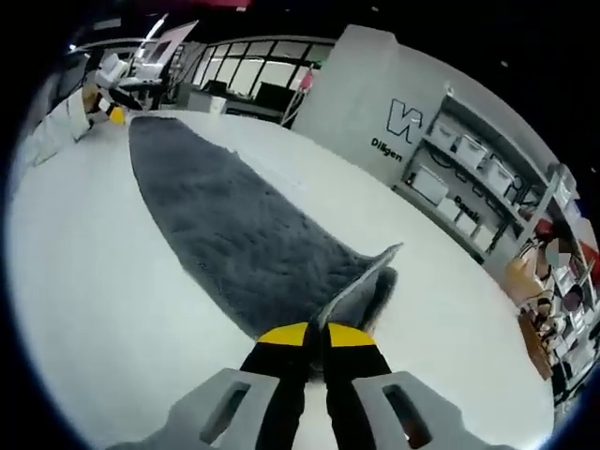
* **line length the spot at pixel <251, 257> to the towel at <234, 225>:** 44 mm
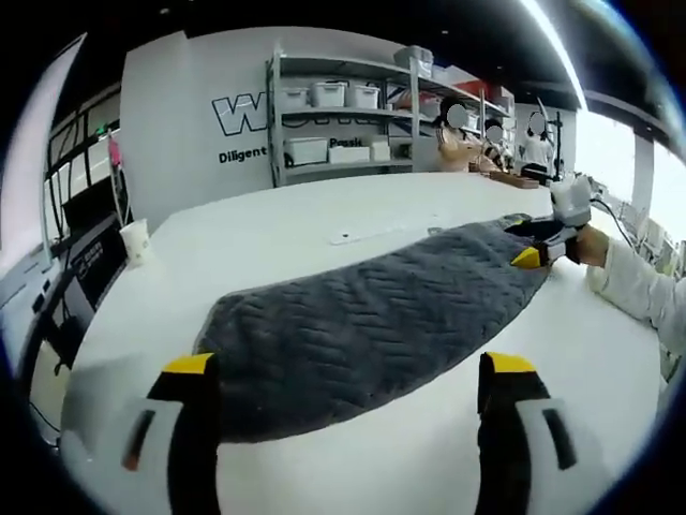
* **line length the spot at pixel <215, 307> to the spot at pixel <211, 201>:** 2406 mm
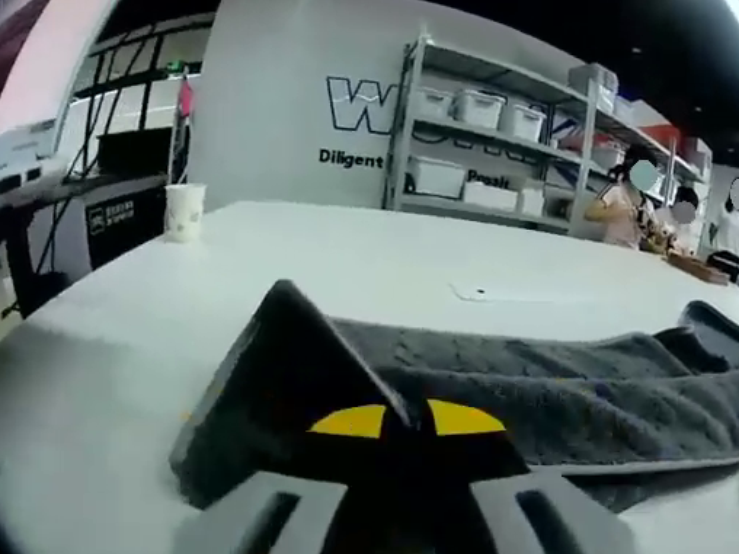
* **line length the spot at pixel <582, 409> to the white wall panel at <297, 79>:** 2680 mm
